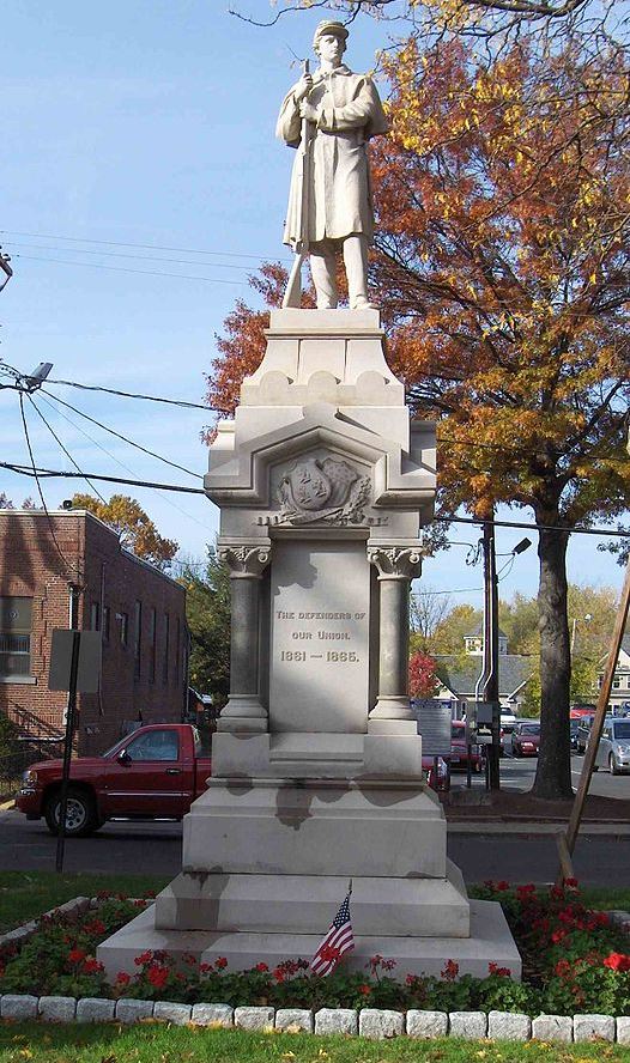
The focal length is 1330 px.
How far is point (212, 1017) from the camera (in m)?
7.176
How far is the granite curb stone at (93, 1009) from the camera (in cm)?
731.2
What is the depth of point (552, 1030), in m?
7.062
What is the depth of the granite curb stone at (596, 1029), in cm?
705.5
